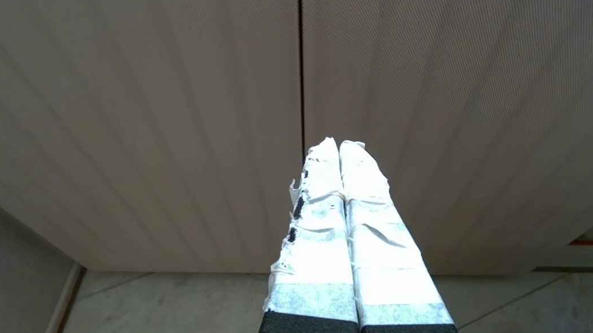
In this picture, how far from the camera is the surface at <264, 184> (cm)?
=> 44.5
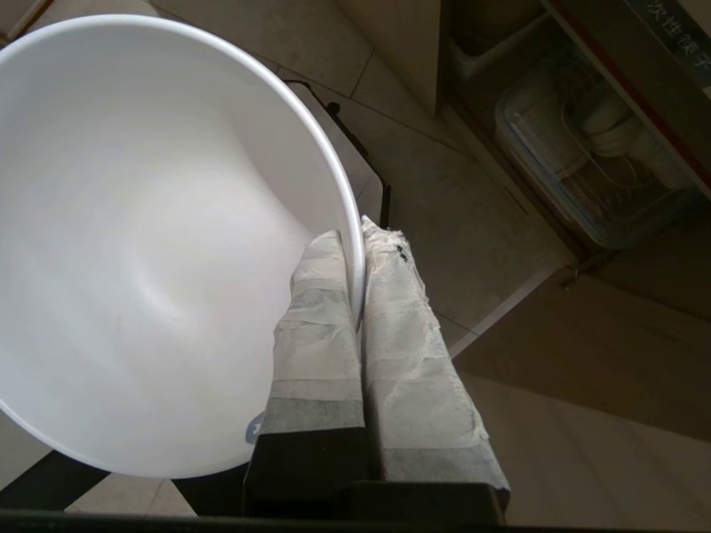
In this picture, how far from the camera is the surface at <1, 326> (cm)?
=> 13.0
